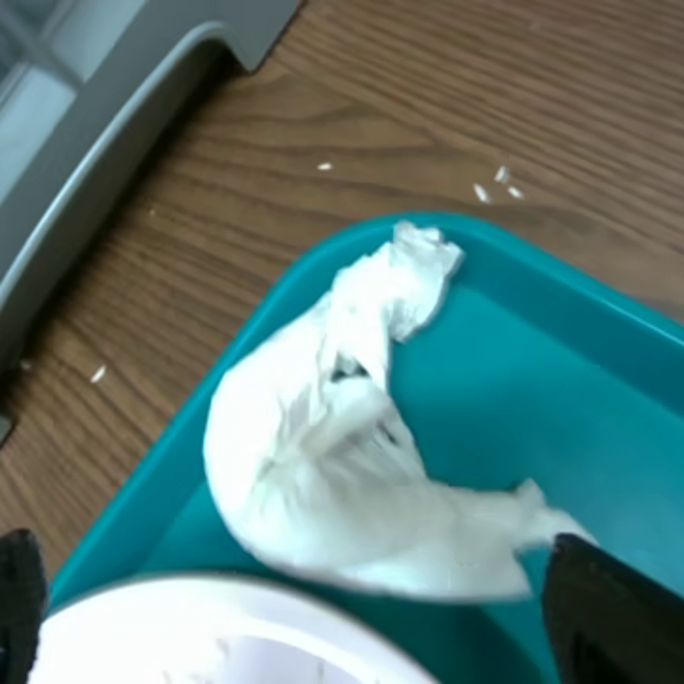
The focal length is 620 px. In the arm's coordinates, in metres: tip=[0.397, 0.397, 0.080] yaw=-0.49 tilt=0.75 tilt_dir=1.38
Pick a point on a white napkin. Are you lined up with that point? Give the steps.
White napkin: pixel (331, 506)
Where the gripper would land, going straight down: (356, 548)
Offset right in the picture: about -0.006 m
Offset up in the picture: about 0.011 m
Picture right, in the arm's axes = (cos(yaw), sin(yaw)) = (cos(-0.49), sin(-0.49)) = (0.882, -0.471)
Picture up, in the arm's axes = (-sin(yaw), cos(yaw)) = (0.471, 0.882)
Move = offset right * picture right + offset up * picture up = -0.006 * (0.882, -0.471) + 0.011 * (0.471, 0.882) = (0.000, 0.013) m
Goal = tip + move = (0.397, 0.397) + (0.000, 0.013) = (0.397, 0.410) m
Distance to move = sqrt(0.000^2 + 0.013^2) = 0.013 m
Lined up (within 0.02 m)? 0.013 < 0.02, so yes
